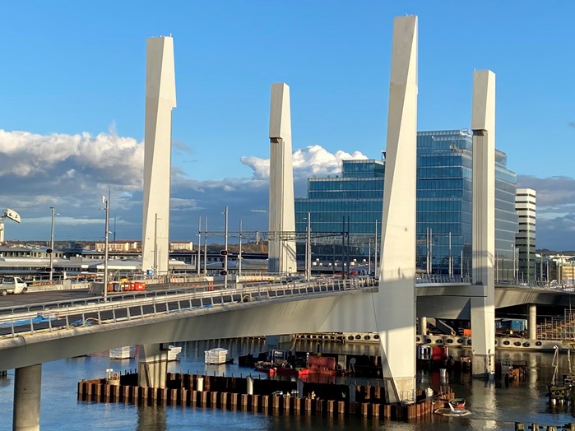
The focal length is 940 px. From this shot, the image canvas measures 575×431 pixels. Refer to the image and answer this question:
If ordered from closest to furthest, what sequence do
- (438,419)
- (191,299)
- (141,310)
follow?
(141,310)
(191,299)
(438,419)

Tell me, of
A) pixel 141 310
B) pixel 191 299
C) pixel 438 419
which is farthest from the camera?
pixel 438 419

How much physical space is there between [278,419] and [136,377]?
1679cm

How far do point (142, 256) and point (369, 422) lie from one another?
65.0 ft

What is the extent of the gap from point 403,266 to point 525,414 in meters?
13.7

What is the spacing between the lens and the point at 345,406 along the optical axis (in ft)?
210

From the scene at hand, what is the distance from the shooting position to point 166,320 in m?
45.4

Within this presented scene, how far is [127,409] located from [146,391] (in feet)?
13.1

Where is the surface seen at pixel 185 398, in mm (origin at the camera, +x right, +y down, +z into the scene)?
(-7178, 12884, 66305)

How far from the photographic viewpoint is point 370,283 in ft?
229

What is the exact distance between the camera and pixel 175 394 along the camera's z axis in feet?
219

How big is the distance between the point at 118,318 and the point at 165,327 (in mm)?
6407

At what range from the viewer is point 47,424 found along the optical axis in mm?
56258

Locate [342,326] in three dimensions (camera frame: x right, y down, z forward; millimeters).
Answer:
(3843, 7780, 66093)

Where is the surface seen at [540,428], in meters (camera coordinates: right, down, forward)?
(16.31, 13.75, 61.39)

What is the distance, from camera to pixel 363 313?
6658 centimetres

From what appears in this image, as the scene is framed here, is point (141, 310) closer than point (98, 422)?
Yes

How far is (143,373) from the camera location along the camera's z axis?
6808 centimetres

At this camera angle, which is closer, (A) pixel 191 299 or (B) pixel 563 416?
(A) pixel 191 299

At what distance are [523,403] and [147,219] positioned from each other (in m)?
32.0

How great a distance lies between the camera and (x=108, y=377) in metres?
72.2

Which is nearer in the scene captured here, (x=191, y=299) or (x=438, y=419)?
(x=191, y=299)

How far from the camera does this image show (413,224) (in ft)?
213
